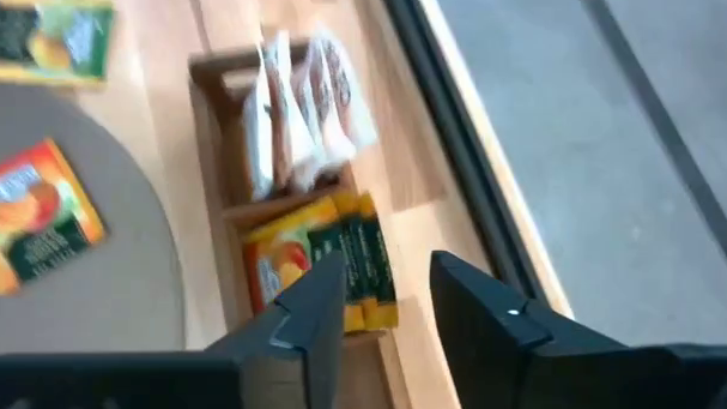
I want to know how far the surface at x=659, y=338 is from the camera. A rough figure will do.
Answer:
Roughly 113 centimetres from the viewpoint.
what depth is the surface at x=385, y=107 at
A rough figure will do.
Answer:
It's roughly 27 centimetres from the lens.
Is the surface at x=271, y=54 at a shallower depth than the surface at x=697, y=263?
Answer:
Yep.
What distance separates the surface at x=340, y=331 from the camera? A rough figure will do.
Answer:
Its depth is about 9 centimetres.
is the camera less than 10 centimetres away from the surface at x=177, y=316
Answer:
Nope.
